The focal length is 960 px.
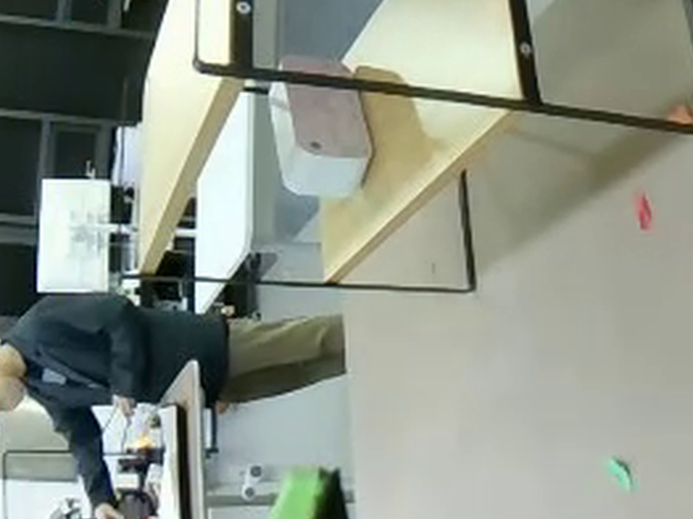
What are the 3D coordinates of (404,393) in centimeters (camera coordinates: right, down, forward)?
(6.8, 16.4, 115.9)

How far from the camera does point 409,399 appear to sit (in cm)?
114.6

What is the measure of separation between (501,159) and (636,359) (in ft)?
1.036

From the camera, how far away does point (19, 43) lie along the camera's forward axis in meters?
4.460

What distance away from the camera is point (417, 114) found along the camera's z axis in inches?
27.34

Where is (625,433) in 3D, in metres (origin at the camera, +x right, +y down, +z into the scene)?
(0.214, 0.137, 0.717)

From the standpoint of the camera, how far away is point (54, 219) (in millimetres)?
3880

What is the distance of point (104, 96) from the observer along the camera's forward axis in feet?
14.947

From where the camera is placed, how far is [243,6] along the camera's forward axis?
0.516m

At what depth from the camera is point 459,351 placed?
1.019 meters

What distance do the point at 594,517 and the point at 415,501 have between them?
0.388m

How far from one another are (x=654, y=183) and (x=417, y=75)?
0.199 m

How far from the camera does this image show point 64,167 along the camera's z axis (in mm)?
4458

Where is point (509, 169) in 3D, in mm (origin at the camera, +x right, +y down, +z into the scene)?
(161, -89, 940)

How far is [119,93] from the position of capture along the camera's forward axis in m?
4.580
